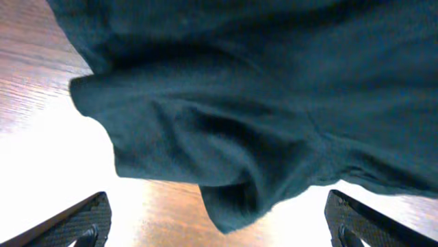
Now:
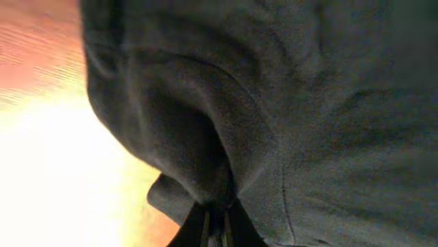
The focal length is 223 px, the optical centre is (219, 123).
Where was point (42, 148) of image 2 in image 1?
[28, 178]
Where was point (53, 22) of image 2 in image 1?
[0, 62]
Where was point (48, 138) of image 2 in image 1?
[30, 170]
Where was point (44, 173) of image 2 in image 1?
[36, 198]
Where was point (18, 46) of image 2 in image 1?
out of view
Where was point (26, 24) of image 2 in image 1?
out of view
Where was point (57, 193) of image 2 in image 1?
[52, 214]
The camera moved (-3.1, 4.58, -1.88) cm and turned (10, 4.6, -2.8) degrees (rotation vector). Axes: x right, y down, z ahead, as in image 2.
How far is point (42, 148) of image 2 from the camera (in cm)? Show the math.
In image 1: (28, 178)
Lens distortion: small
Corrected for the turn = (28, 178) rotated by (-10, -4.6, 2.8) degrees = (-23, 217)
Disparity in y = 217 - 148 = 69 px
Pixels from centre = 217 - 123 = 94 px
Depth = (focal length * move down - pixels from centre * move ahead) / disparity = (223 * 4.58 - 94 * (-1.88)) / 69 = (1021.34 - (-176.72)) / 69 = 1198.06 / 69 = 17.4 cm
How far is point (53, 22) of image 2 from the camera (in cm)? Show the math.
In image 1: (0, 62)
Lens distortion: small
Corrected for the turn = (0, 62) rotated by (-10, -4.6, 2.8) degrees = (-26, 87)
Disparity in x = -26 - 53 = -79 px
Pixels from centre = -26 - 219 = -245 px
Depth = (focal length * move right - pixels from centre * move ahead) / disparity = (223 * (-3.1) - (-245) * (-1.88)) / (-79) = (-691.3 - 460.6) / (-79) = -1151.9 / (-79) = 14.6 cm
